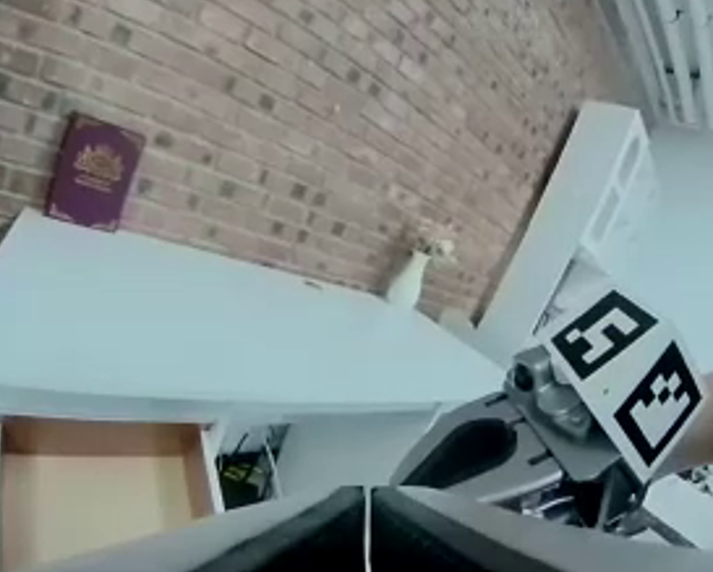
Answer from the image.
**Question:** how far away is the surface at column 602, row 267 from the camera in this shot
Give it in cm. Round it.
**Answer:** Roughly 192 centimetres.

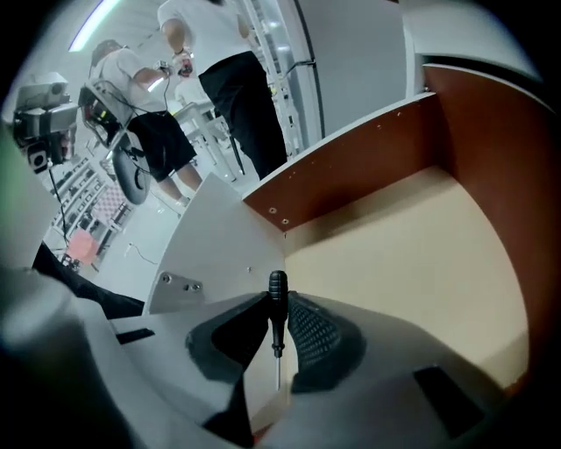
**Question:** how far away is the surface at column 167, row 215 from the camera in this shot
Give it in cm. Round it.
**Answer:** Roughly 124 centimetres.

